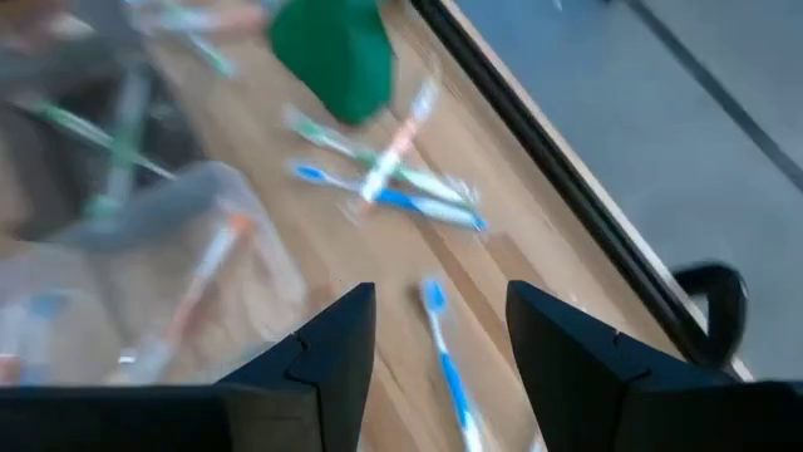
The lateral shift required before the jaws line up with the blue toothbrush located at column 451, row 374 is 24 mm to the right.
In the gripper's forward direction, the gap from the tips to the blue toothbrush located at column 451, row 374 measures 178 mm.
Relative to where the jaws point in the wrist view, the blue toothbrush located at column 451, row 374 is 181 mm down.
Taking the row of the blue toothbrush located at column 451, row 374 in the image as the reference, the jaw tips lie above it.
